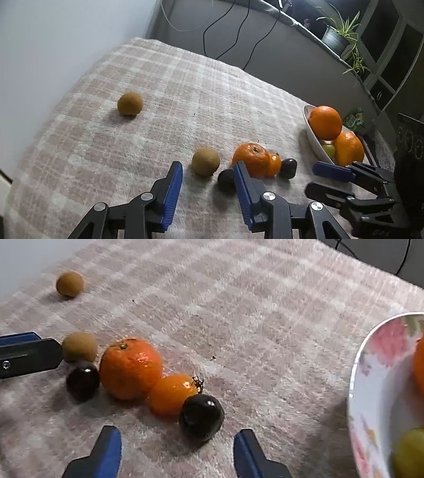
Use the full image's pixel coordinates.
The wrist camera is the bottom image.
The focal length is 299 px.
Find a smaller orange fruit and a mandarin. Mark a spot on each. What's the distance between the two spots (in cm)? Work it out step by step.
Smaller orange fruit: pixel (172, 395), depth ≈ 16.8 cm
Mandarin: pixel (130, 367), depth ≈ 17.2 cm
Difference in the image plane ≈ 2.9 cm
Depth difference = 17.2 - 16.8 = 0.4 cm
Distance = √(difference in the image plane² + depth difference²) = √(2.9² + 0.4²) = 2.9 cm
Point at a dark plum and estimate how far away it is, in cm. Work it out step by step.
Location: (202, 417)
Edge pixels: (184, 434), (216, 399)
Size in the image = √((216 - 184)² + (434 - 399)²) = 47 px
Actual size ≈ 2.6 cm
Distance from the camera = focal length · actual size / size in the image = 299 · 2.6 / 47 = 16.5 cm
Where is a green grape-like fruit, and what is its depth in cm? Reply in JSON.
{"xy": [418, 459], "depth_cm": 10.2}
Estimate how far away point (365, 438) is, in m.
0.117
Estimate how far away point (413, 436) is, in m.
0.111
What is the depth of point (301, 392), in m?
0.174
